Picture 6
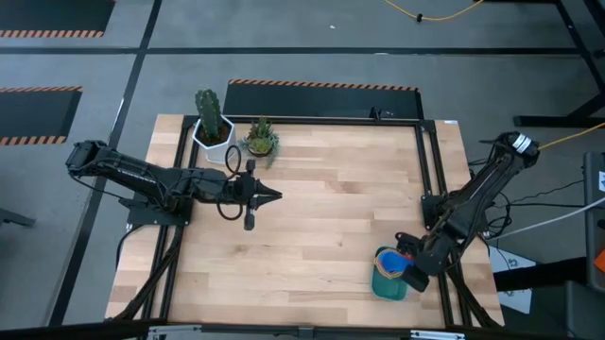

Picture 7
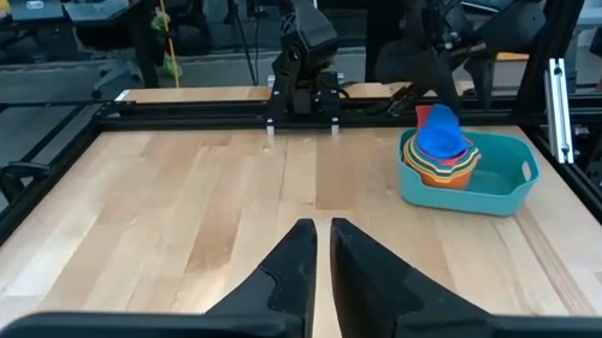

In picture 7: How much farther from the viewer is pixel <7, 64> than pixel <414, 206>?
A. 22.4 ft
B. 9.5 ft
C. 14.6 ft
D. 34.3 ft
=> B
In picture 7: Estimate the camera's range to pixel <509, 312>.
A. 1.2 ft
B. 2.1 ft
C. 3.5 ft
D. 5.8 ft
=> A
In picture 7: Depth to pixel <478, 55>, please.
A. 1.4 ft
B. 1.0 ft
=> A
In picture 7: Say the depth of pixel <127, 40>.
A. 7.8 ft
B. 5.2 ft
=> A
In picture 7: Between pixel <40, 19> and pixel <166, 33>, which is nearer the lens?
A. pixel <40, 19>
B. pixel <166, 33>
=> A
